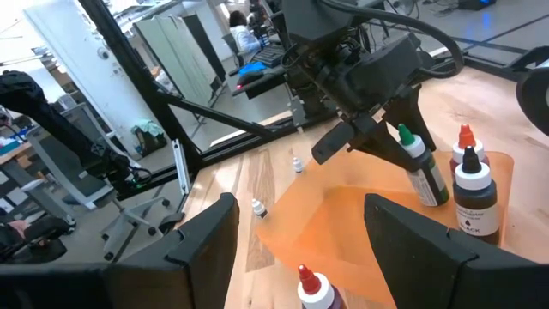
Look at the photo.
### Suppose the dark bottle located at column 475, row 191 leans over sideways onto the red bottle located at column 319, row 294. Which side of the dark bottle located at column 475, row 191 should be propped, left or right, camera's view?
left

### Reading this photo left to right like a line of text, which comes first, the dark bottle located at column 475, row 191 or the red bottle located at column 319, row 294?
the red bottle

